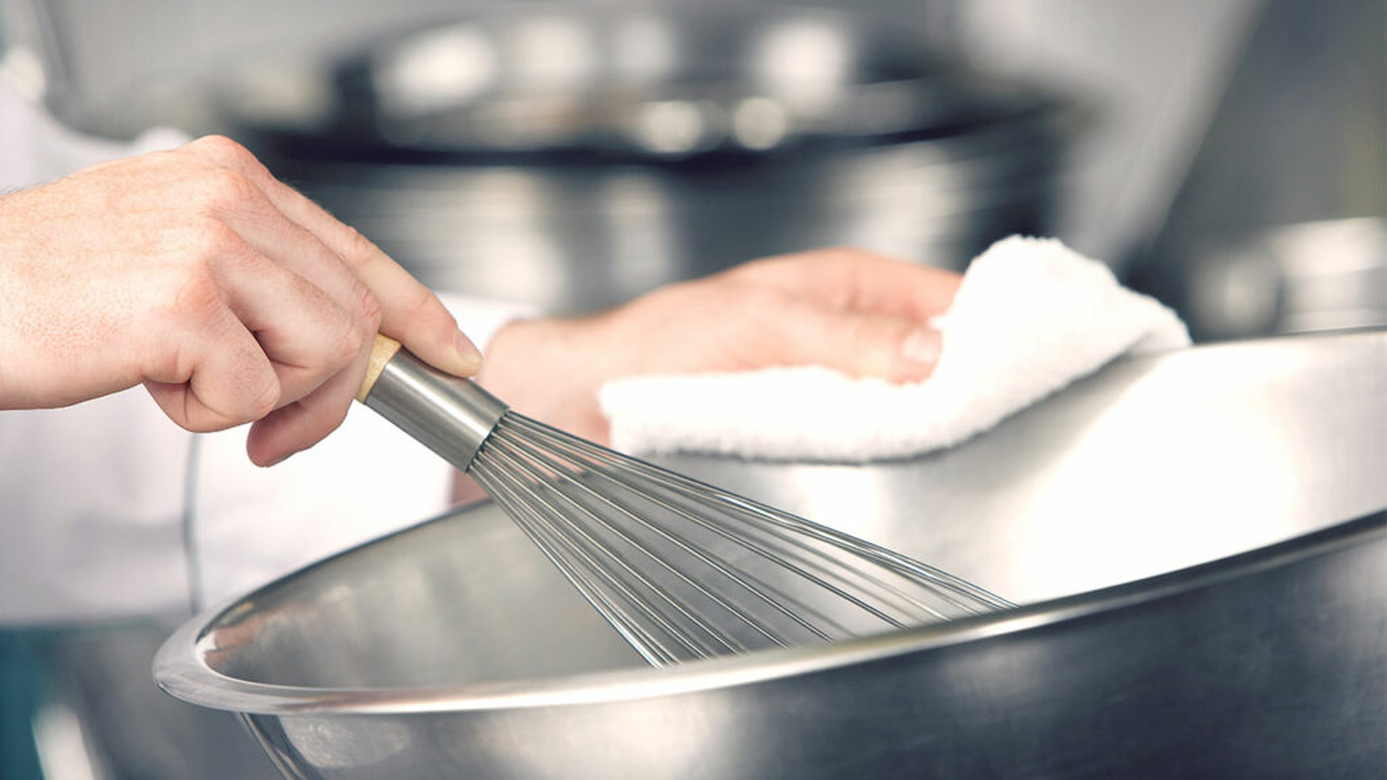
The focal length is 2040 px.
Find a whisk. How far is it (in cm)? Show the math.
Location: (663, 536)
Opposite edges: (358, 397), (996, 608)
Apparent span = √((996 − 358)² + (608 − 397)²) = 672 px
Physical span ≈ 19.2 cm
Distance = focal length × physical span / apparent span = 2040 × 19.2 / 672 = 58.3 cm
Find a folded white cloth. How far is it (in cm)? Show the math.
Location: (967, 386)
Opposite edges: (614, 444), (1170, 312)
Apparent span = √((1170 − 614)² + (444 − 312)²) = 571 px
Physical span ≈ 17.7 cm
Distance = focal length × physical span / apparent span = 2040 × 17.7 / 571 = 63.2 cm
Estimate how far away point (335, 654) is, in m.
0.55
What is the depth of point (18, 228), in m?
0.54
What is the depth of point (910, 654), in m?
0.42
